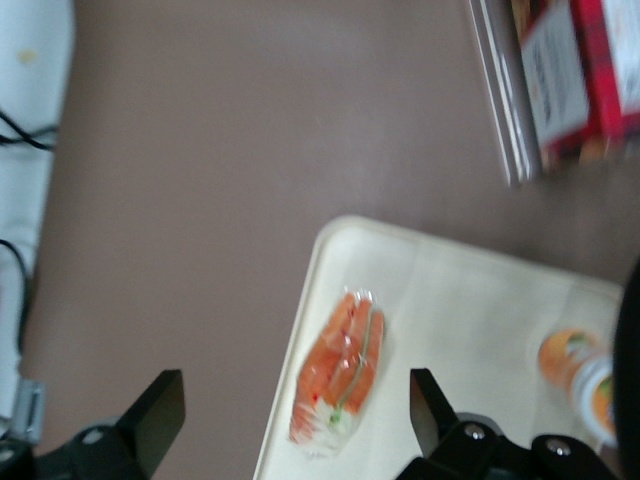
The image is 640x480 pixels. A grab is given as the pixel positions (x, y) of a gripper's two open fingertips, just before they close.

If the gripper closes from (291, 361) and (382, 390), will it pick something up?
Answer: Yes

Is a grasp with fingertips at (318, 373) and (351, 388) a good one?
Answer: No

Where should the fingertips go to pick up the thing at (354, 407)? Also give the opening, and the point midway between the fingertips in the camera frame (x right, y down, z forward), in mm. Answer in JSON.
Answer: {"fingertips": [[291, 360], [380, 401]], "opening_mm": 88, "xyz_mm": [10, 127, 349]}

